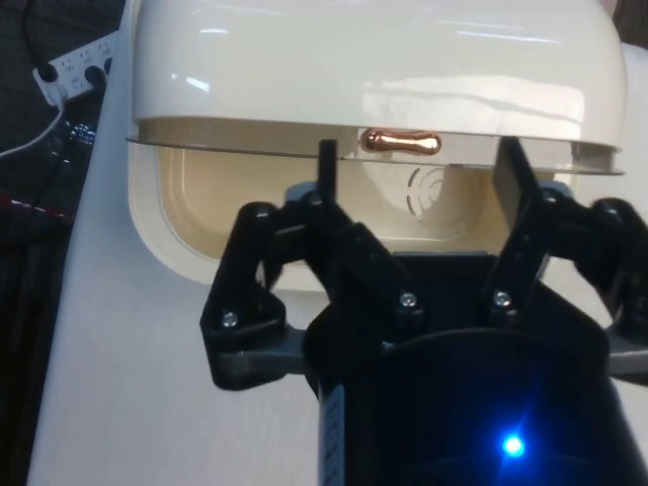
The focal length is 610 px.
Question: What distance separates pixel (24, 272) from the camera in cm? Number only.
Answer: 135

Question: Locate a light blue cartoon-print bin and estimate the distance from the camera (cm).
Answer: Can't see any light blue cartoon-print bin.

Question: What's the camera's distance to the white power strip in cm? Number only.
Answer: 135

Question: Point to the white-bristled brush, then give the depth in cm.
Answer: White-bristled brush not visible.

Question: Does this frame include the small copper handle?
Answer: Yes.

